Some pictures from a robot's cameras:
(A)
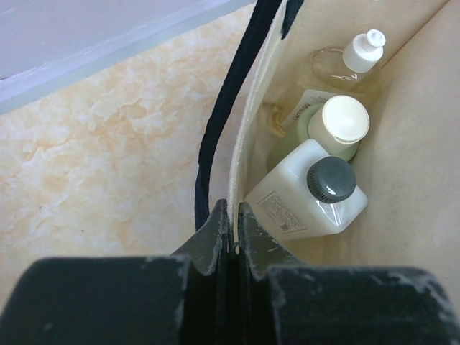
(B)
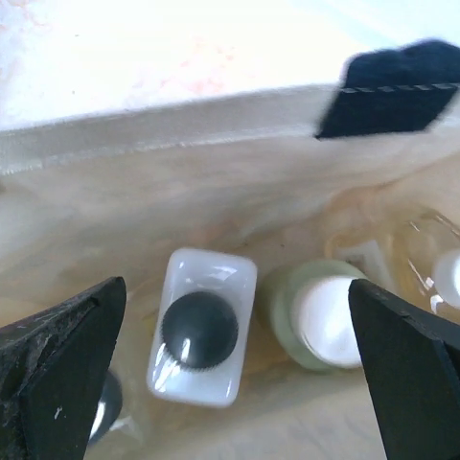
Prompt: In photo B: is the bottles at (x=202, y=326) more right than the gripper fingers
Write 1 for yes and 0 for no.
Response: 0

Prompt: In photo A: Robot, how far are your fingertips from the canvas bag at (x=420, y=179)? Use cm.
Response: Looks like 14.4 centimetres.

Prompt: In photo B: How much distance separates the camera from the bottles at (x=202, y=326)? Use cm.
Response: The camera is 16.2 centimetres from the bottles at (x=202, y=326).

